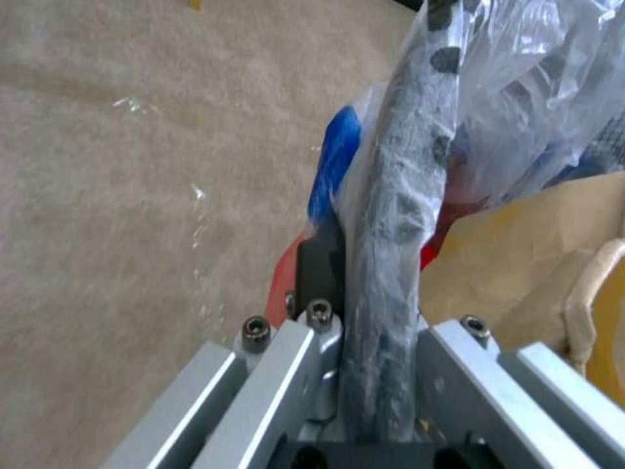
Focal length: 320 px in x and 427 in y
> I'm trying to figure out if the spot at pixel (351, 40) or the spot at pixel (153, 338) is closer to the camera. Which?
spot at pixel (153, 338)
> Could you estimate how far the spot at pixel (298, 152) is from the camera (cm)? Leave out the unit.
73.2
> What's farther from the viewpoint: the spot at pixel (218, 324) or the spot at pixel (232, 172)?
spot at pixel (232, 172)
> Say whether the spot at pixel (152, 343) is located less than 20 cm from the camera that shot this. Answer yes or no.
No.
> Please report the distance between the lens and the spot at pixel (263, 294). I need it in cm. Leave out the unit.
54.4
